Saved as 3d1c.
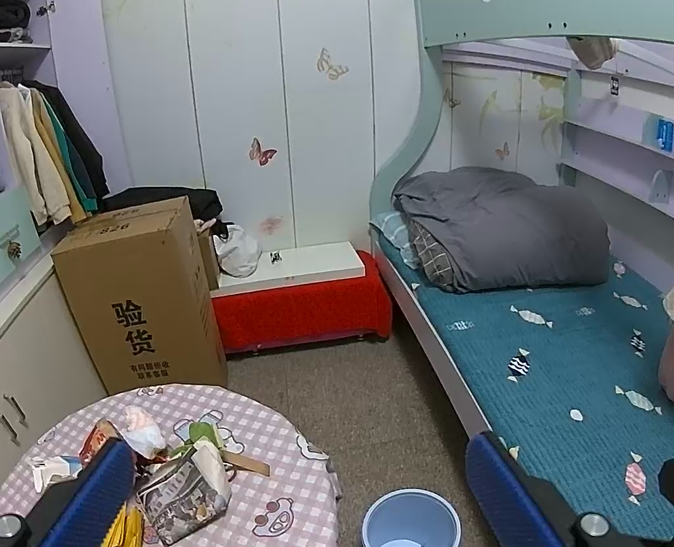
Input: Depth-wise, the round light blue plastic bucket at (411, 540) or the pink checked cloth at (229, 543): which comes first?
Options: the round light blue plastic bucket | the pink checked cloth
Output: the pink checked cloth
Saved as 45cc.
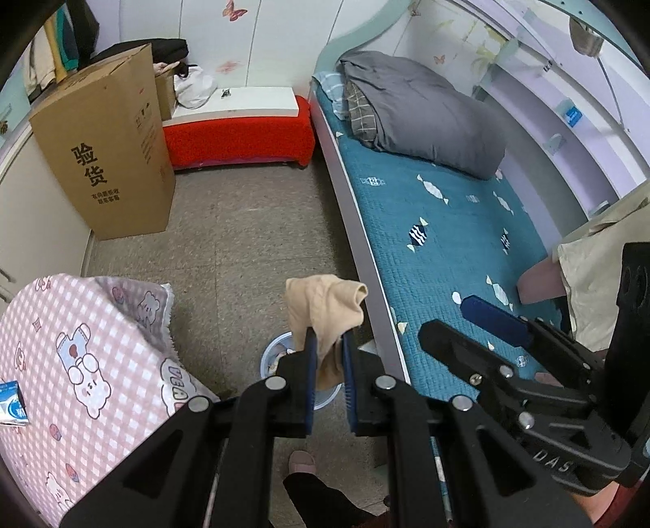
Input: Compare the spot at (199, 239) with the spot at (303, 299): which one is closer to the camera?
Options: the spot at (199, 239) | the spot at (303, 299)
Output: the spot at (303, 299)
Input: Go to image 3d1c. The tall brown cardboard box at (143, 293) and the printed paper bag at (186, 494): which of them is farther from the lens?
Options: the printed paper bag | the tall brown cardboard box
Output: the tall brown cardboard box
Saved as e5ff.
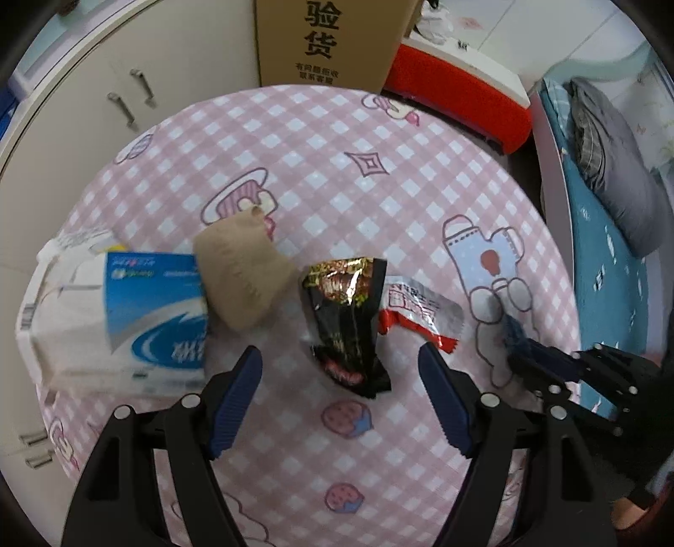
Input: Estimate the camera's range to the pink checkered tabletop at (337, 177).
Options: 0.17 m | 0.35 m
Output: 0.17 m
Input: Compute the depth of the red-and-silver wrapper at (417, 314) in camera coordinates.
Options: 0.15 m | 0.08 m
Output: 0.15 m
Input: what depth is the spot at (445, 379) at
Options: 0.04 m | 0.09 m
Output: 0.09 m
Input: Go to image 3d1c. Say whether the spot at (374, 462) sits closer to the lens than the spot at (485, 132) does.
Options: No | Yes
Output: Yes
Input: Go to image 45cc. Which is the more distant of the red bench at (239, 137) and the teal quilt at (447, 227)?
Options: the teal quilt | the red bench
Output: the red bench
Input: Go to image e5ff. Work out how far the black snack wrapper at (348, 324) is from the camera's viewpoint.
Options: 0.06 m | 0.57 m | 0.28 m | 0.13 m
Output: 0.13 m
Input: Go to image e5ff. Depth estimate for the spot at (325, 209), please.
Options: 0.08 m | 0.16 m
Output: 0.16 m
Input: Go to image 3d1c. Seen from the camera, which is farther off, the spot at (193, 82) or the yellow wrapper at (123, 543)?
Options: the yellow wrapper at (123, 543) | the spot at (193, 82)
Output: the spot at (193, 82)
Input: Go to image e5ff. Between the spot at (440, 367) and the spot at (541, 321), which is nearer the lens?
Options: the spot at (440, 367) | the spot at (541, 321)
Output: the spot at (440, 367)
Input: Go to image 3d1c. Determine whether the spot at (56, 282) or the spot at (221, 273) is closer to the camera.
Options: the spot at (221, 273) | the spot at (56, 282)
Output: the spot at (56, 282)
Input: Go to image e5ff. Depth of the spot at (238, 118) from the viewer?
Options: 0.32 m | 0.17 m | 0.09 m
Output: 0.17 m
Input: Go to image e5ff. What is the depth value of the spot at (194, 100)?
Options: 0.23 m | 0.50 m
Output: 0.50 m
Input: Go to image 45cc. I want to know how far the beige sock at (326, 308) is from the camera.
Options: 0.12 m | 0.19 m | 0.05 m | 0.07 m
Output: 0.12 m
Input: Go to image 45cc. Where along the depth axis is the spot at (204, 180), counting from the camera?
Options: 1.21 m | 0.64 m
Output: 1.21 m
